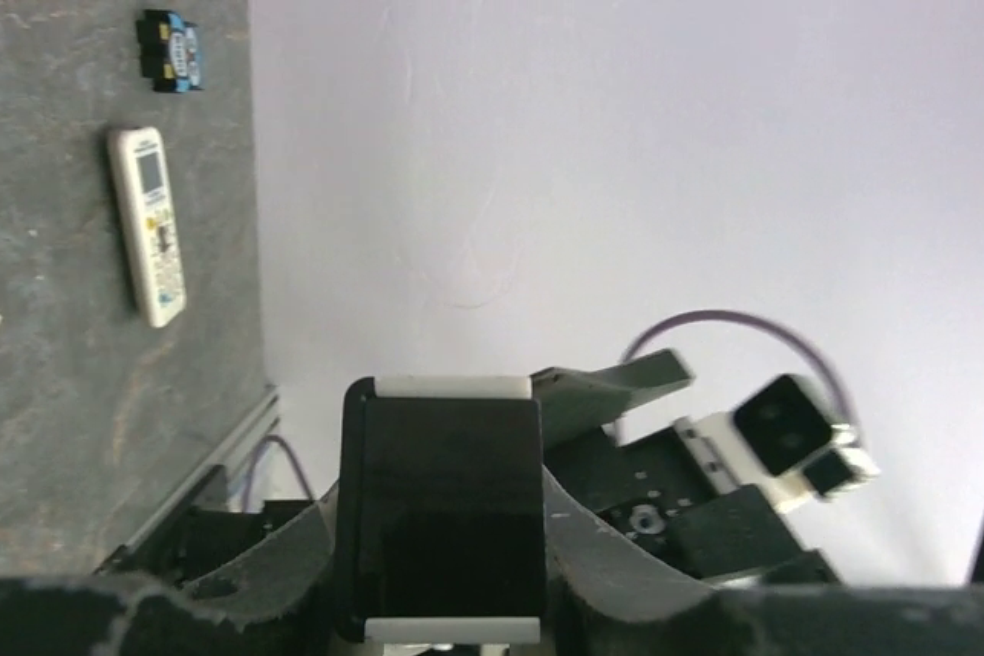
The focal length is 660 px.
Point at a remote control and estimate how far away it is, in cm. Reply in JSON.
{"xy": [140, 167], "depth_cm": 42.1}
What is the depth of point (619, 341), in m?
0.811
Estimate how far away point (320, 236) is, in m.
0.771
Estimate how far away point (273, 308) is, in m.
0.797
